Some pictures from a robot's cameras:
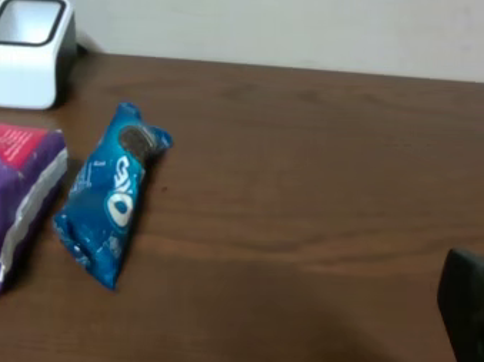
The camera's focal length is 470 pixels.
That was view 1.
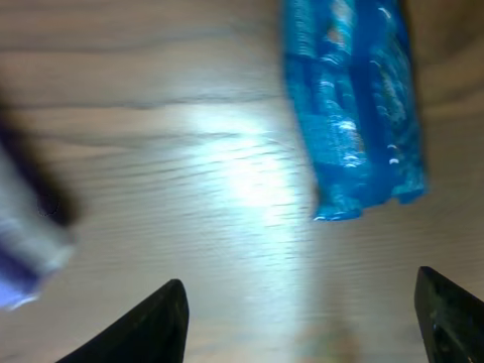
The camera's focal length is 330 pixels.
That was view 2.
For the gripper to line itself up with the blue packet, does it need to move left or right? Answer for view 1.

left

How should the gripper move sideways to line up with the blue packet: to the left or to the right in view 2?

right

